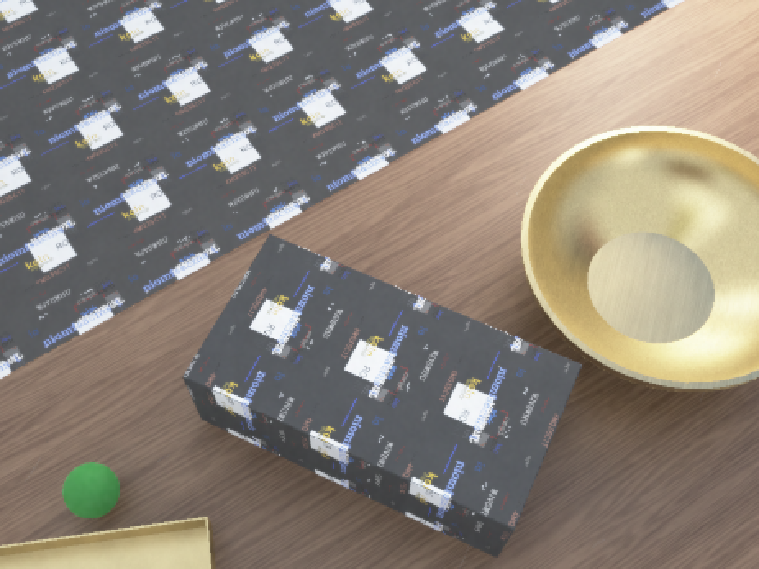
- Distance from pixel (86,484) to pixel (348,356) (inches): 8.1 in
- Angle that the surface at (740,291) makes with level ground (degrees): 31 deg
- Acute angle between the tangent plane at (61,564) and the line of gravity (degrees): 90 deg
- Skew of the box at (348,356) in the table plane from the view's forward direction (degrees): 67 deg
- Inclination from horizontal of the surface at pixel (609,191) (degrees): 38 deg
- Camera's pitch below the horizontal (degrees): 61 deg
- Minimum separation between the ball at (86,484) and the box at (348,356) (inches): 2.9 in
